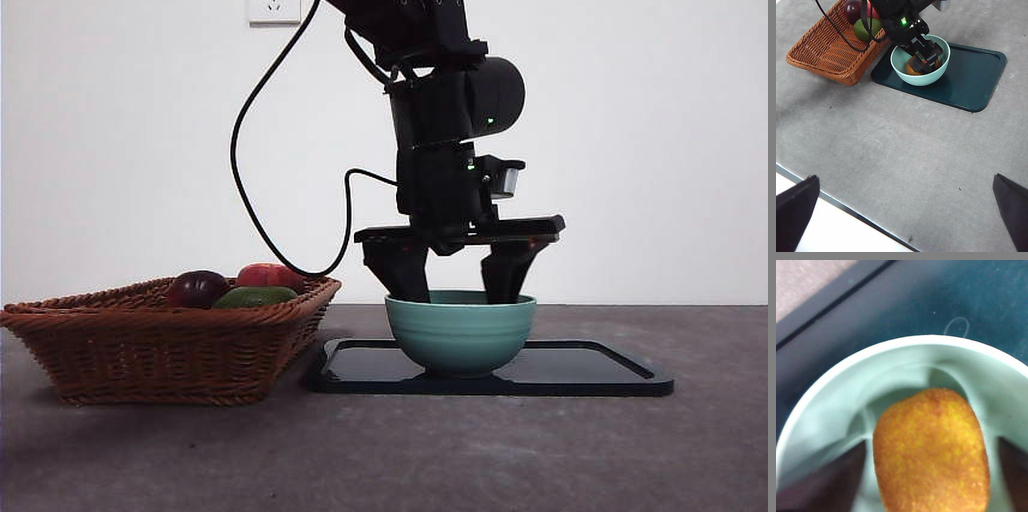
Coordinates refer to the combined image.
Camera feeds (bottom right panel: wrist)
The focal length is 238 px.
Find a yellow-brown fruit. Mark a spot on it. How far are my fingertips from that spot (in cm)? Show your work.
Where the fingertips would meet: pixel (935, 443), depth ≈ 12.3 cm
Yellow-brown fruit: pixel (932, 451), depth ≈ 10.1 cm
Ahead = object depth - fingertip depth = 10.1 - 12.3 = -2.2 cm
Right of the fingertips ≈ -0.2 cm
Down from the fingertips ≈ -0.2 cm
Distance = √(ahead² + right² + down²) = √((-2.2)² + (-0.2)² + (-0.2)²) = 2.2 cm
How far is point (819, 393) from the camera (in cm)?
8.9
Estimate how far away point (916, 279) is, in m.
0.14
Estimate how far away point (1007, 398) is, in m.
0.12
